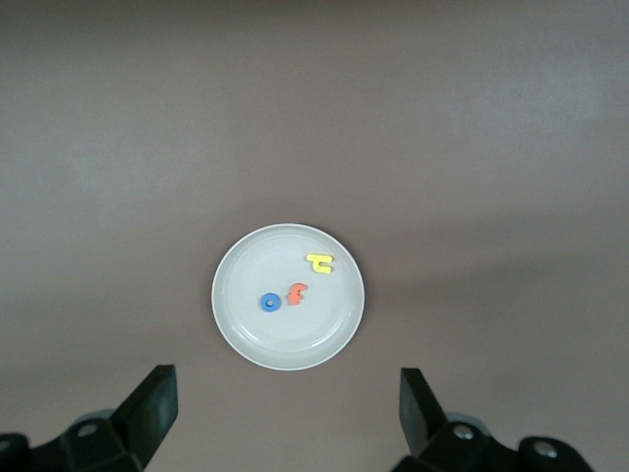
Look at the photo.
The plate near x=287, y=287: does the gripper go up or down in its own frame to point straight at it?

down

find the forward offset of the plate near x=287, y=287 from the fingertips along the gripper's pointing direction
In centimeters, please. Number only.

34.6

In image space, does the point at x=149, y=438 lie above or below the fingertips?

below

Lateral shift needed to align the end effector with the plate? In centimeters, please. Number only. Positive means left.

2.6

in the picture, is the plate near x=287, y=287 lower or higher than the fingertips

higher

